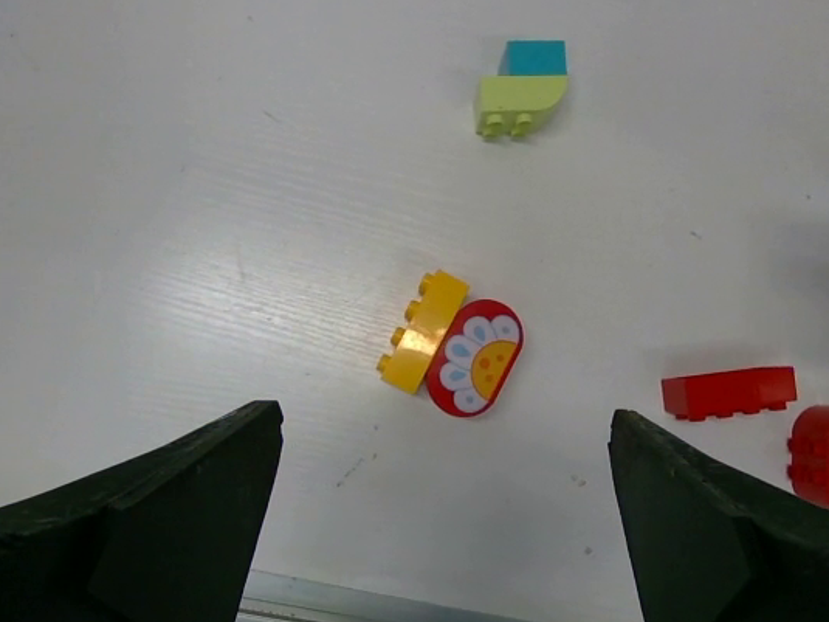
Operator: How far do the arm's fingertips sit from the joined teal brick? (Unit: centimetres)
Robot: 24.8 cm
